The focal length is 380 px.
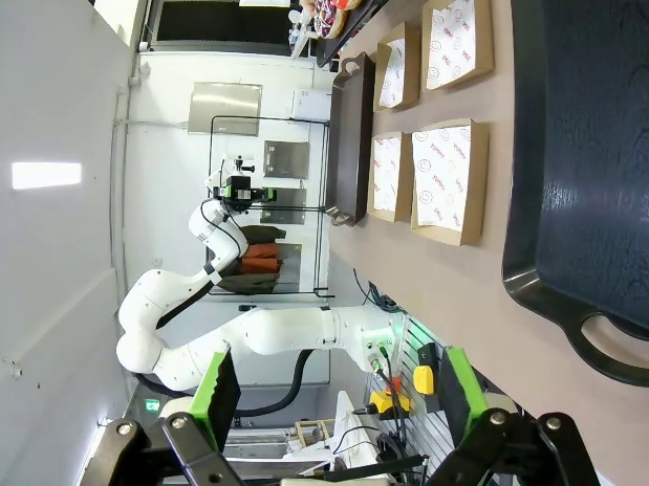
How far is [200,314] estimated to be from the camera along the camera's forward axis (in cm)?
420.3

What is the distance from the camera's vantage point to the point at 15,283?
6.040ft

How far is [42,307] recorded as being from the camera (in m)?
2.190

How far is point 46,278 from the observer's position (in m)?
2.279

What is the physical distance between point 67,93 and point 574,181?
329.2 cm

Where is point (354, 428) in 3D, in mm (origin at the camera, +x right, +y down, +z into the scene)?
(88, 541, 1015)

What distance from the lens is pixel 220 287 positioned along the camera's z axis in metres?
4.086

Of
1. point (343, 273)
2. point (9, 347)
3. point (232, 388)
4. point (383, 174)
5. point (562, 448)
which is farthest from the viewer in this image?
point (343, 273)

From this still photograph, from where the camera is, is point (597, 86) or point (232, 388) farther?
point (597, 86)

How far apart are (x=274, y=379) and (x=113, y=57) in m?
4.182

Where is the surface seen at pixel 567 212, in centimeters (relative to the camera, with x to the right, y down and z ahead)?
(20.7, -2.7, 27.7)

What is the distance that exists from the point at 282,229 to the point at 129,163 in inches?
76.55

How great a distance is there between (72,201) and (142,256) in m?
1.421

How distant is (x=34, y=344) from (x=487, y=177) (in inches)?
111.43

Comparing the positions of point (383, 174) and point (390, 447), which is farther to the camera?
point (390, 447)

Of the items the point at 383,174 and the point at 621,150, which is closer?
the point at 621,150

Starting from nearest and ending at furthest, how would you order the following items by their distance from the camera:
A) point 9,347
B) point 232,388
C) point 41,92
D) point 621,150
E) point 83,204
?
point 232,388 < point 621,150 < point 9,347 < point 41,92 < point 83,204

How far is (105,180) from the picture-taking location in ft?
11.218

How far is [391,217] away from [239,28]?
14.373ft

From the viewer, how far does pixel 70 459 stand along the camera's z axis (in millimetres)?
2234

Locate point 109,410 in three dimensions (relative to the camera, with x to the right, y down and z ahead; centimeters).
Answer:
(-226.0, 173.5, 327.1)

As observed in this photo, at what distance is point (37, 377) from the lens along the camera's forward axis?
1995 millimetres

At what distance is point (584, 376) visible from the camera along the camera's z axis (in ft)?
0.818
